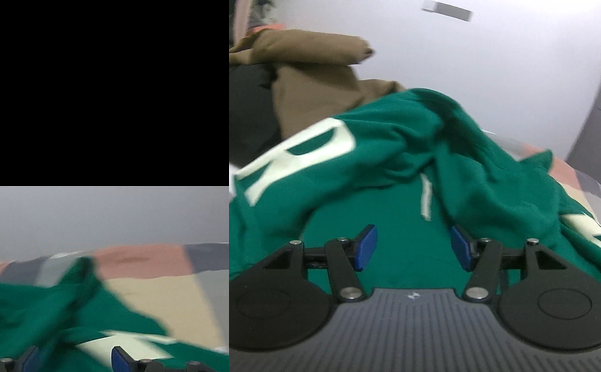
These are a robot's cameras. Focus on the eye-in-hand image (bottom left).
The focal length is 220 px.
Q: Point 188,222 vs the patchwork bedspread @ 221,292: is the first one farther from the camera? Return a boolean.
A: True
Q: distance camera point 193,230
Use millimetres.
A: 1571 millimetres.
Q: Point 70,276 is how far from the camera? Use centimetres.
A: 41.3 centimetres.
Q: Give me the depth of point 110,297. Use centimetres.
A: 40.7 centimetres.
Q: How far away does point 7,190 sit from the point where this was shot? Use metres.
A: 1.403 metres.
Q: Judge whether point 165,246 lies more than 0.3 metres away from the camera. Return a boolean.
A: True
